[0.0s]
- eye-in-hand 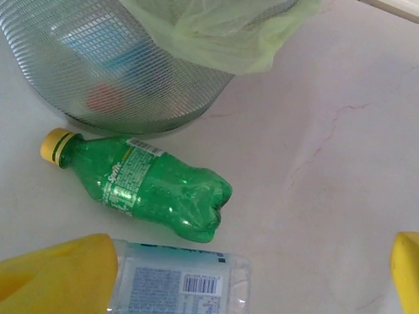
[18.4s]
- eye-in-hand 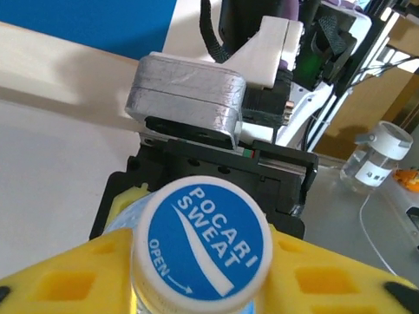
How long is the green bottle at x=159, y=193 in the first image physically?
6.2 inches
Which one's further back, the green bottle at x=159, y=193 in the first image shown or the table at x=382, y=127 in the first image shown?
the table
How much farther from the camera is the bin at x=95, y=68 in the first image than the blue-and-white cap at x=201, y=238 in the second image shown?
5.6 inches
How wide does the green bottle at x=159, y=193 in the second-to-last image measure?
2.2 inches
